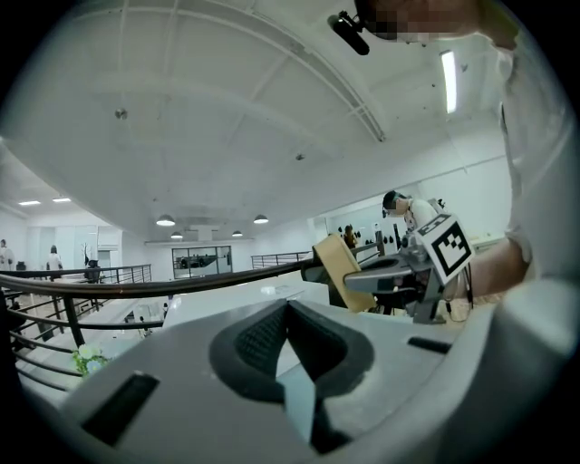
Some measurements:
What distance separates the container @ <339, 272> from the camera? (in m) 0.22
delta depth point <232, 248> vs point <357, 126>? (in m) 3.42
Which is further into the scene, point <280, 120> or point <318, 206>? point <318, 206>
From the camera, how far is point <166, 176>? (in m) 2.76
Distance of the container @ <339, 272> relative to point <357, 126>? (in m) 3.68
